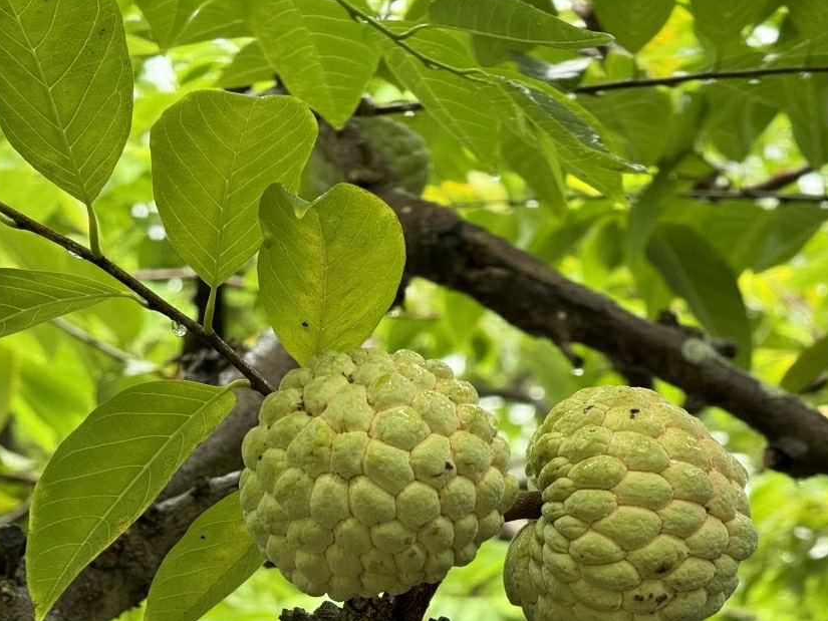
What depth does the camera see the green leaf seen at 111,477 at? Answer: 19.2 inches.
I want to know how far the pale green custard apple seen at 372,475 is from the camera. Answer: 17.7 inches.
From this vantage point, how far off is the spot at 658,537? Answer: 18.5 inches.
What is the distance between the camera and the spot at 300,329? Answer: 19.6 inches.
Depth of the spot at 104,36 from the viewer? Answer: 18.5 inches.
Tell me how far it is between the green leaf seen at 111,477 and the pale green custard apple seen at 372,475. Answer: 3.6 inches.
Find the real distance, not the image one, between the spot at 104,36 and the spot at 300,329. Answer: 4.2 inches.
